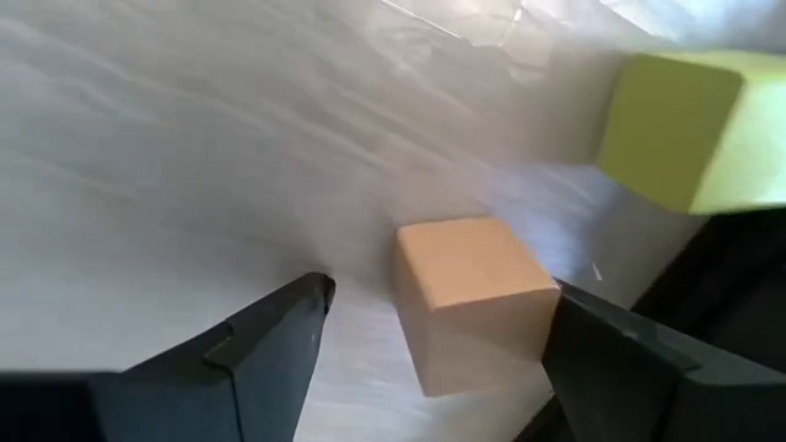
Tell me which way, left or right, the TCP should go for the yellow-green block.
right
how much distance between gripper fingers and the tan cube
around 2.8 cm
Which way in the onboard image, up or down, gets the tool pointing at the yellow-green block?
up
